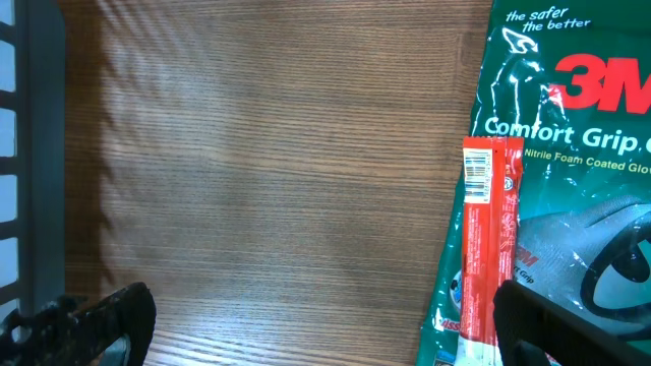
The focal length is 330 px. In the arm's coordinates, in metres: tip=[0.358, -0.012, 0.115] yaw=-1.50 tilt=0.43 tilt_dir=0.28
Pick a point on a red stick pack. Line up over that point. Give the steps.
Red stick pack: pixel (491, 153)
Where the gripper would land: (342, 228)
Gap right in the picture ~ 0.087 m
Gap up in the picture ~ 0.050 m
Picture right, in the arm's axes = (cos(yaw), sin(yaw)) = (cos(-1.50), sin(-1.50)) = (0.071, -0.997)
Picture up, in the arm's axes = (-sin(yaw), cos(yaw)) = (0.997, 0.071)
Move = gap right * picture right + gap up * picture up = 0.087 * (0.071, -0.997) + 0.050 * (0.997, 0.071) = (0.056, -0.083) m
Goal = tip + move = (0.358, -0.012) + (0.056, -0.083) = (0.414, -0.095) m
Length of the move = sqrt(0.056**2 + (-0.083)**2) = 0.100 m
Lined up already (within 0.02 m)? 0.100 >= 0.02, so no
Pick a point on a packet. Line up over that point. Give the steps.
Packet: pixel (564, 87)
Where the gripper would land: (342, 228)
Gap right in the picture ~ 0.122 m
Gap up in the picture ~ 0.086 m
Picture right, in the arm's axes = (cos(yaw), sin(yaw)) = (cos(-1.50), sin(-1.50)) = (0.071, -0.997)
Picture up, in the arm's axes = (-sin(yaw), cos(yaw)) = (0.997, 0.071)
Move = gap right * picture right + gap up * picture up = 0.122 * (0.071, -0.997) + 0.086 * (0.997, 0.071) = (0.094, -0.116) m
Goal = tip + move = (0.358, -0.012) + (0.094, -0.116) = (0.452, -0.128) m
Length of the move = sqrt(0.094**2 + (-0.116)**2) = 0.149 m
Lined up already (within 0.02 m)? 0.149 >= 0.02, so no
